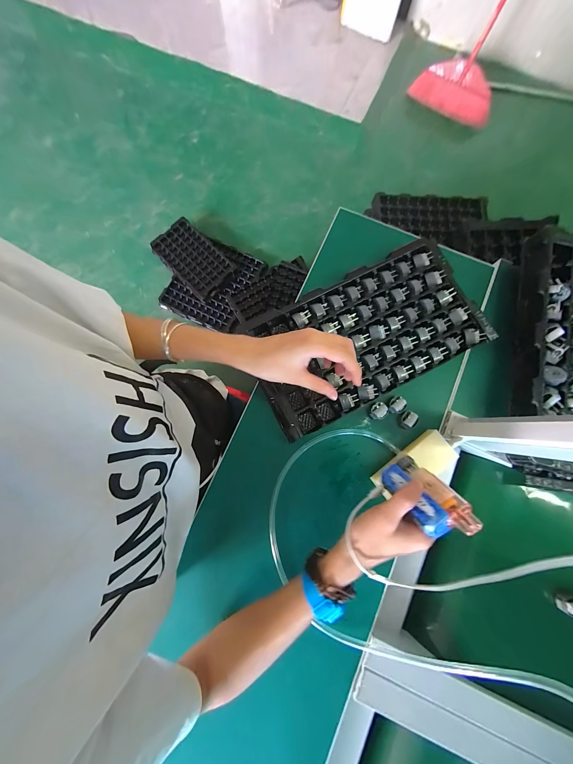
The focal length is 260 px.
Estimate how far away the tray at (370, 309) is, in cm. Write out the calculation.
Edges: (262, 388), (461, 289)
True span ≈ 36.1 cm
Span in pixels = √((461 − 262)² + (388 − 289)²) = 222 px
Depth = focal length × true span / span in pixels = 260 × 36.1 / 222 = 42.3 cm
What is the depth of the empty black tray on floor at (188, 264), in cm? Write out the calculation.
Edges: (162, 233), (219, 286)
True span ≈ 35.8 cm
Span in pixels = √((219 − 162)² + (286 − 233)²) = 78 px
Depth = focal length × true span / span in pixels = 260 × 35.8 / 78 = 119.3 cm
